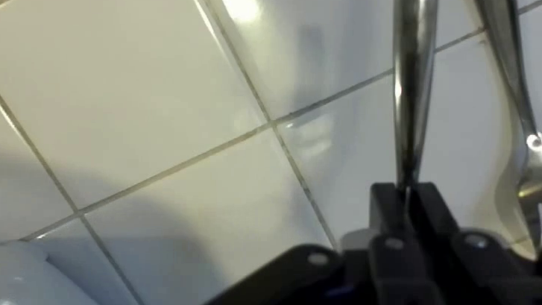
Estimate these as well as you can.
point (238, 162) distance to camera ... 10.9 inches.
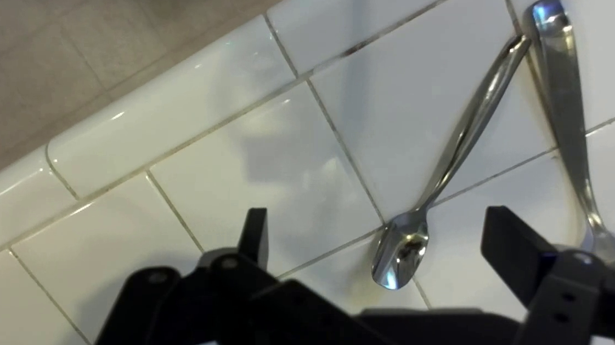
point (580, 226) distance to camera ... 10.0 inches.
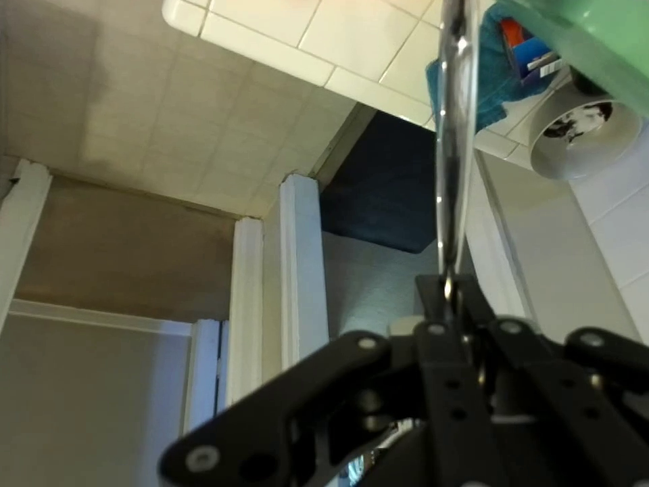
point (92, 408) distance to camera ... 106.9 inches.
